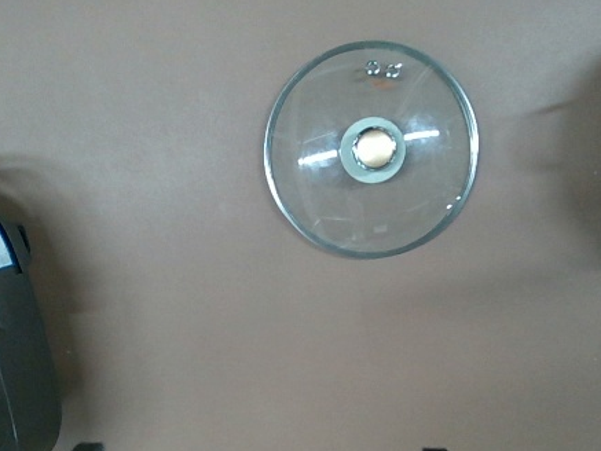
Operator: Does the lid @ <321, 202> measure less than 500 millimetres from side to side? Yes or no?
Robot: Yes.
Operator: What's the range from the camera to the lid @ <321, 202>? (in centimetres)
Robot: 61.7 centimetres.
